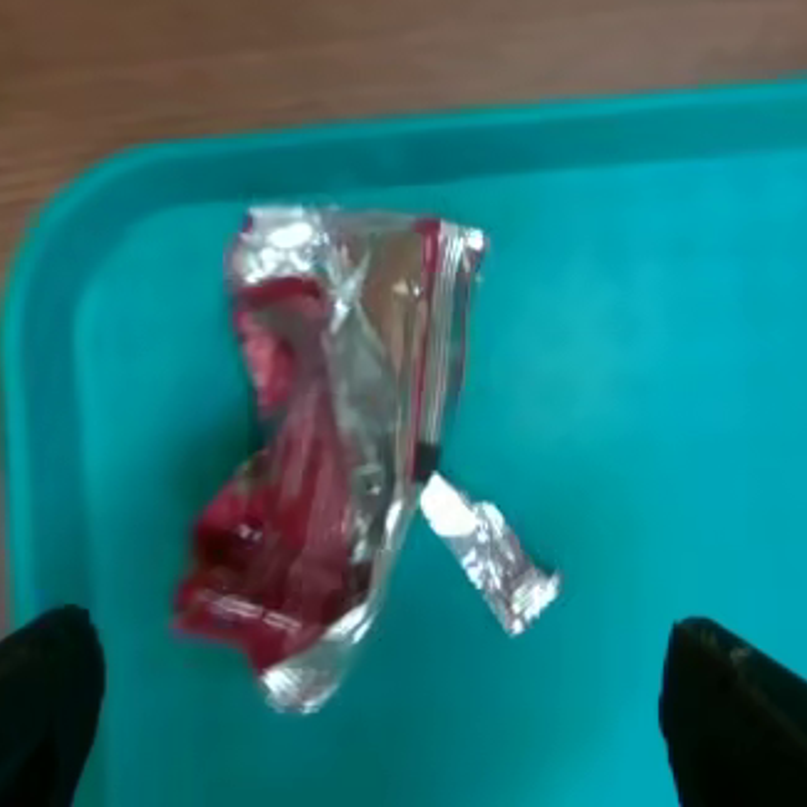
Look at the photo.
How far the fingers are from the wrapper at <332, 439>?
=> 9 centimetres
